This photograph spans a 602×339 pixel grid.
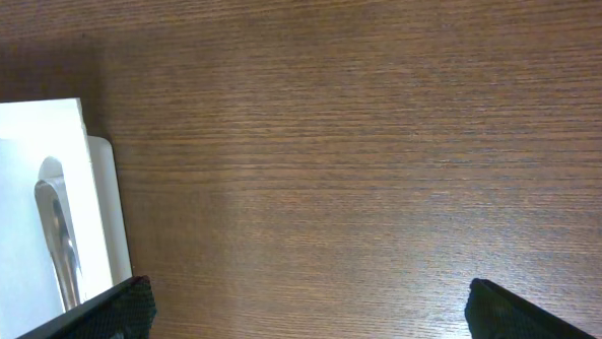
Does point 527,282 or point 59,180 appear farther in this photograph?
point 59,180

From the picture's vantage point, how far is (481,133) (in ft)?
0.583

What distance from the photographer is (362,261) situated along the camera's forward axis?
8.00 inches

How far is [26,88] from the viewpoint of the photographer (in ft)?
0.753

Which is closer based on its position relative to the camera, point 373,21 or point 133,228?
point 373,21

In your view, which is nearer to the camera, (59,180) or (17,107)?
(17,107)

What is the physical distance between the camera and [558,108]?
0.553ft

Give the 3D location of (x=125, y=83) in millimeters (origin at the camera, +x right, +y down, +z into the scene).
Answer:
(-113, -55, 214)

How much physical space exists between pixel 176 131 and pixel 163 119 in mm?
11

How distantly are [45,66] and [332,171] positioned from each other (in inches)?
8.10

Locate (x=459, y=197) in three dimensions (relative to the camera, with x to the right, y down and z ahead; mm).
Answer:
(91, 16, 186)

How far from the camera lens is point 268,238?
0.213 m

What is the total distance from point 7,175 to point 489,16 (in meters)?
0.302

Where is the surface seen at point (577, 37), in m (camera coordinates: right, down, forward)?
(0.139, -0.066, 0.162)

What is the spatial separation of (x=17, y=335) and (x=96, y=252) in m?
0.105

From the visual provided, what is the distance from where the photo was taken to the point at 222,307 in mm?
229

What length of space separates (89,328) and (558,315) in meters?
0.232

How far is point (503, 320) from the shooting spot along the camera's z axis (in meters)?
0.076

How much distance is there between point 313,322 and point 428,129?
0.143 meters

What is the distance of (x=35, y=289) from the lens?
228 millimetres

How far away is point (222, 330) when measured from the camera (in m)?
0.232
